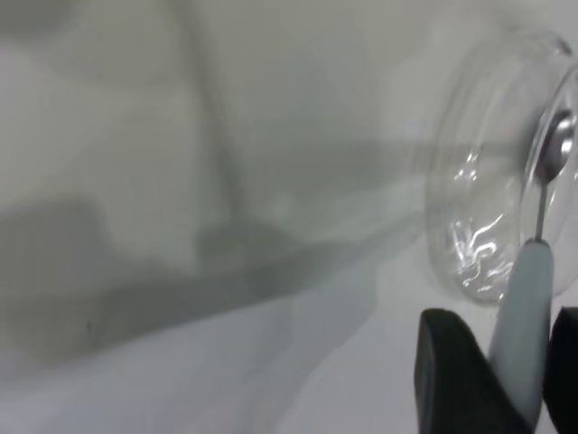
**Based on this photo, what's the distance between pixel (x=305, y=39) and pixel (x=279, y=391)? (in metres)**
0.089 m

**Find the distance between pixel (x=561, y=72) and the camera. (in metres)**
0.211 m

**Determine whether pixel (x=468, y=276) or pixel (x=279, y=391) is closer to the camera.**
pixel (x=279, y=391)

**What's farther from the viewpoint: pixel (x=436, y=76) or pixel (x=160, y=151)?**
pixel (x=436, y=76)

**Check which of pixel (x=305, y=39) and pixel (x=45, y=141) is farther from the camera.**
pixel (x=305, y=39)

**Taking depth into account, what's the distance between pixel (x=468, y=276) and pixel (x=561, y=72)? (in metres)**
0.085 m

